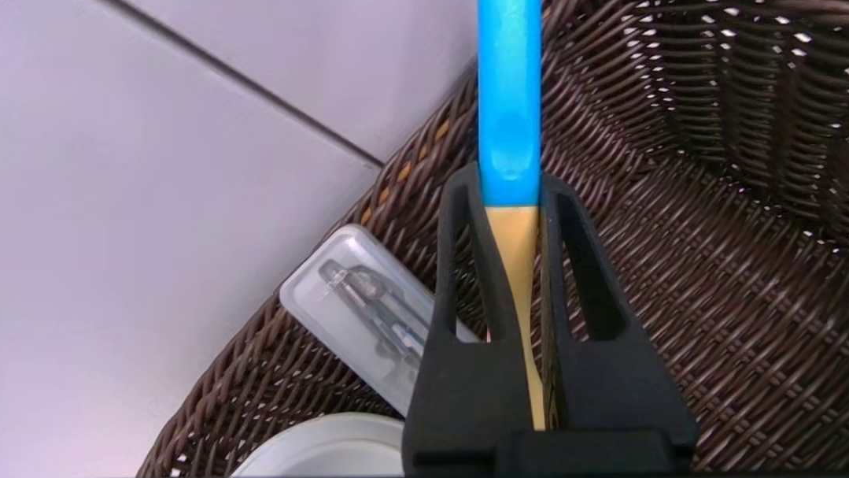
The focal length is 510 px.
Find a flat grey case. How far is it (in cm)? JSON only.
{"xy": [357, 299], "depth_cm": 17.2}
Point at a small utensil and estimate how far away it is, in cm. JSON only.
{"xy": [508, 51], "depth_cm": 11.8}
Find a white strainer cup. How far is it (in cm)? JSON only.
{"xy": [325, 453], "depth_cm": 20.4}
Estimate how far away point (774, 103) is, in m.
0.167
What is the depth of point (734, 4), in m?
0.152
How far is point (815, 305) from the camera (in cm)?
19.1
